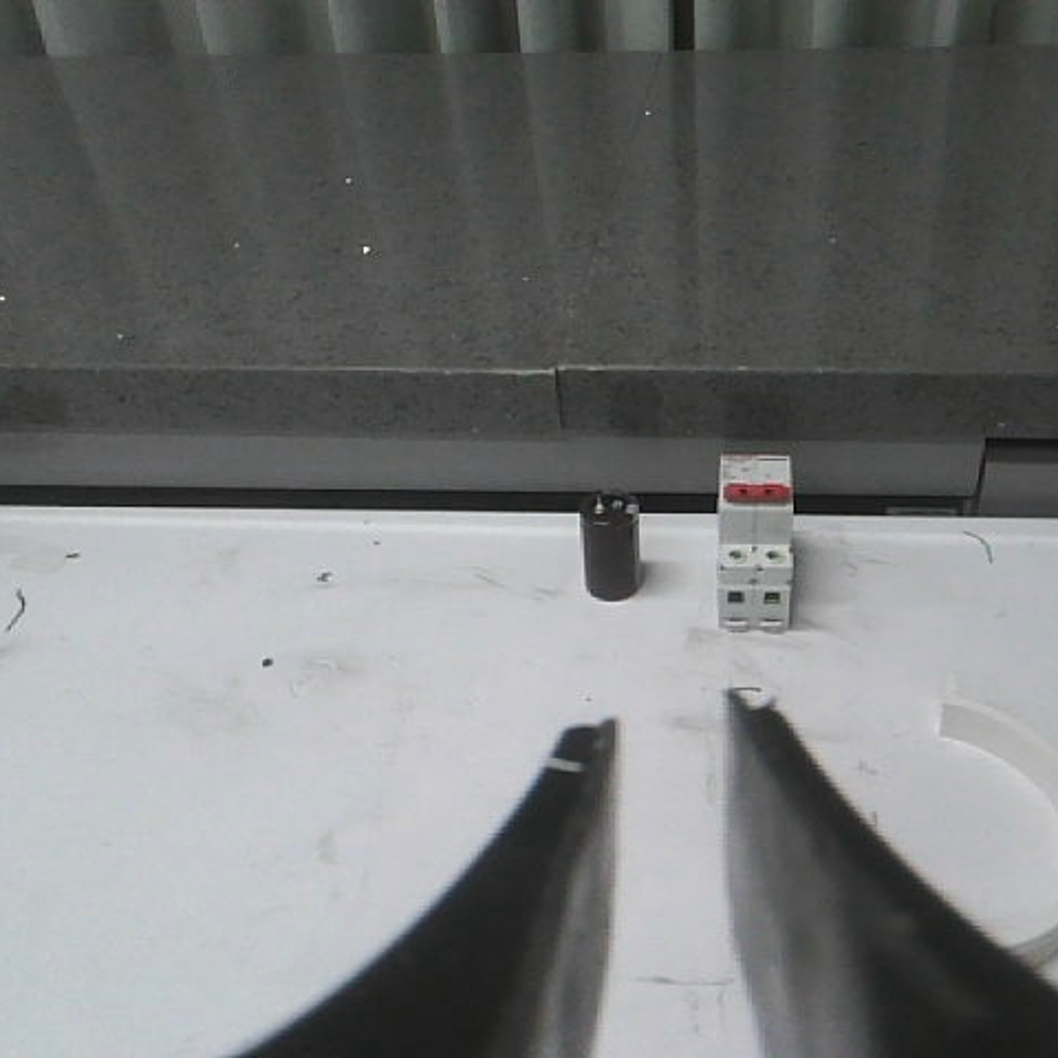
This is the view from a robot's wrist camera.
Is the measured width of the black cylinder at x=607, y=512 above 1 cm?
(A) No
(B) Yes
Answer: B
How far should the breaker at x=754, y=483 move left/right, up/down and forward/back, in the camera's frame, to reach where the black cylinder at x=607, y=512 is?
(A) right 7.0 cm / down 1.4 cm / forward 2.1 cm
(B) left 7.0 cm / down 1.4 cm / forward 2.1 cm
Answer: B
So the gripper opens to 2 cm. Is the breaker at x=754, y=483 too wide for it?
(A) No
(B) Yes
Answer: B
